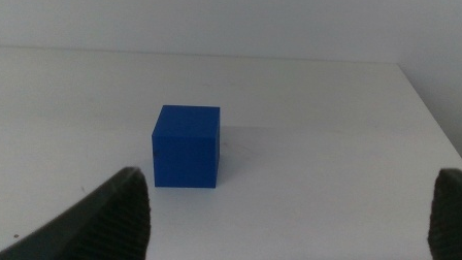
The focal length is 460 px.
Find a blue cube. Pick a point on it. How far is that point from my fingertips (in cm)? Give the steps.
Where the fingertips would meet: pixel (289, 202), depth ≈ 11.9 cm
Blue cube: pixel (187, 131), depth ≈ 37.7 cm
Ahead = object depth - fingertip depth = 37.7 - 11.9 = 25.8 cm
Right of the fingertips ≈ -6.7 cm
Down from the fingertips ≈ 1.2 cm
Straight-line distance = √(ahead² + right² + down²) = √(25.8² + (-6.7)² + 1.2²) = 26.7 cm
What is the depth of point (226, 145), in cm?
45.6
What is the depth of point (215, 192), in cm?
38.8
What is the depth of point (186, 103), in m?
0.532
